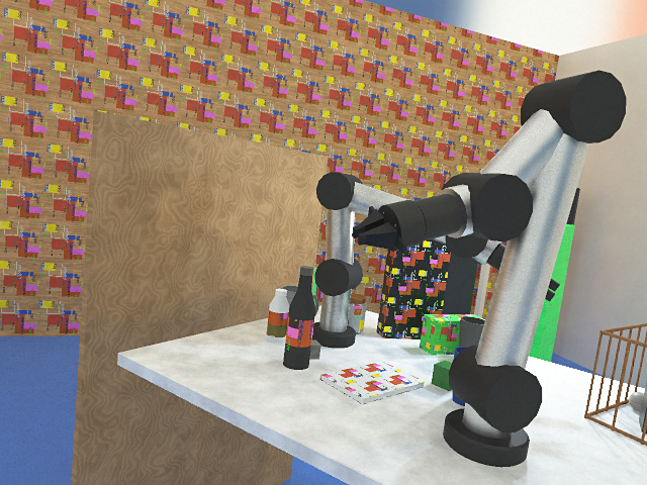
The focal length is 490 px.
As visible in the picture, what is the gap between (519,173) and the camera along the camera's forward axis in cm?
78.7

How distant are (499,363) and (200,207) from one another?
89.8cm

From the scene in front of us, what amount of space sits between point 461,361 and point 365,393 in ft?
0.74

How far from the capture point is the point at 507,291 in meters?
0.81

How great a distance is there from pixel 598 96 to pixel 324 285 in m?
0.77

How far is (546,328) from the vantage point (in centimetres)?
257.5

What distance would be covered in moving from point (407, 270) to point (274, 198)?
0.50 m

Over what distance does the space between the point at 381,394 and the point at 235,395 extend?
0.967 feet

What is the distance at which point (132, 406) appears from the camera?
4.278ft

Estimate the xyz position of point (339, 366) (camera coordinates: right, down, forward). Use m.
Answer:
(0.038, 0.293, 1.167)

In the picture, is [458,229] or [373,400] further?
[373,400]

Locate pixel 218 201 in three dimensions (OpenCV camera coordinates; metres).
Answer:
(-0.299, -0.117, 1.425)

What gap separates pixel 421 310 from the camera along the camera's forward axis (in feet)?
4.72

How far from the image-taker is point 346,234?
1.29 metres

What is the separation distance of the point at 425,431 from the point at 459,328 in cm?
50.0

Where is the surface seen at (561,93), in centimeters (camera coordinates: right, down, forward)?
(37.4, -23.4, 76.4)

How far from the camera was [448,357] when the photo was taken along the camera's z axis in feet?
4.33

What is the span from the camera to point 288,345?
1.12 metres

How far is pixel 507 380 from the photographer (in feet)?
2.58
